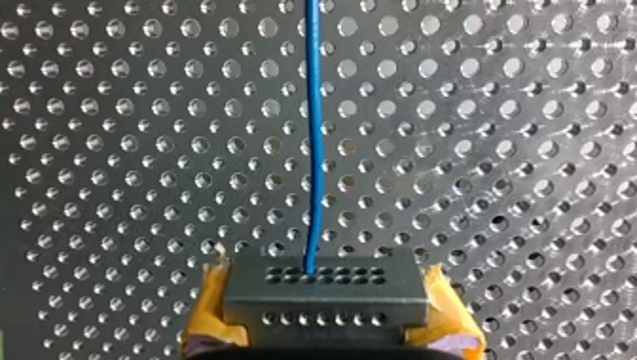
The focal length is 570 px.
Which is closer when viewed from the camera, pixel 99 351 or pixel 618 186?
pixel 618 186

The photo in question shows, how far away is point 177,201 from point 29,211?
0.300ft

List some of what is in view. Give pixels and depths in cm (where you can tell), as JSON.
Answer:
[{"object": "connector", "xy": [325, 285]}, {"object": "perforated bench", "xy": [579, 152], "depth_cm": 28.7}]

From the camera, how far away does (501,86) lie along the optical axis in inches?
11.14

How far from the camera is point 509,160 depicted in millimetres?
292

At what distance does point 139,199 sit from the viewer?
32.5 centimetres

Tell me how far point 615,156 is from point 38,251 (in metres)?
0.325

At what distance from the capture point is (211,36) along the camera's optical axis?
0.294 m

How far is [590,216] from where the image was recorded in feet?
0.966

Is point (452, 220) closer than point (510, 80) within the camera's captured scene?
No

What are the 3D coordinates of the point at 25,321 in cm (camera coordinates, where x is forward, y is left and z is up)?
(35.8, 18.5, -8.9)

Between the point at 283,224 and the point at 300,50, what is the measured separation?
9.5 cm

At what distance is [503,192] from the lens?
0.297m

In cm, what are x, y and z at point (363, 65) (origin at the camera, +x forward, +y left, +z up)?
(28.9, -2.2, 5.7)

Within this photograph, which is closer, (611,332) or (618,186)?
(618,186)

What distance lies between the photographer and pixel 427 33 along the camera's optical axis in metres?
0.280

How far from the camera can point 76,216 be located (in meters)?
0.333

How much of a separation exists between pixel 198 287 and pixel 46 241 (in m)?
0.095
